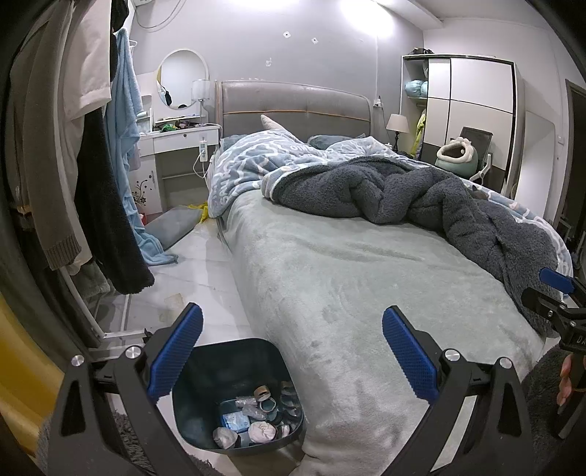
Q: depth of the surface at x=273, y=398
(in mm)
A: Roughly 529 millimetres
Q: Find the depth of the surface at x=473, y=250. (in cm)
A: Roughly 40.0 centimetres
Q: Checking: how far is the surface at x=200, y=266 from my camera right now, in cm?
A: Roughly 110.0 centimetres
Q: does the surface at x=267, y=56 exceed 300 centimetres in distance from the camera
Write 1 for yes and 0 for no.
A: 0
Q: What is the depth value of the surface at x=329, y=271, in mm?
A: Roughly 379 millimetres
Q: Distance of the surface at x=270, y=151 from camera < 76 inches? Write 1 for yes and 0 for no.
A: 1
